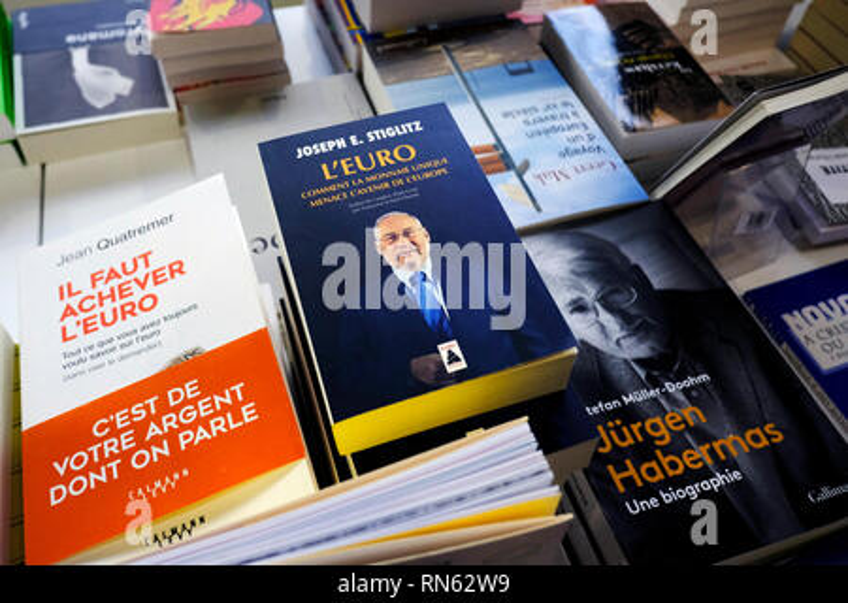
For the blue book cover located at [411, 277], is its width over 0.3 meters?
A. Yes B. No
B
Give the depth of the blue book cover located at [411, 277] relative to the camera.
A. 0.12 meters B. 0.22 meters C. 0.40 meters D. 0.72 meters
C
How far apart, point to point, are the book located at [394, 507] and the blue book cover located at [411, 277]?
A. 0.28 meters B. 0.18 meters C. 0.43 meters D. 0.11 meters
D
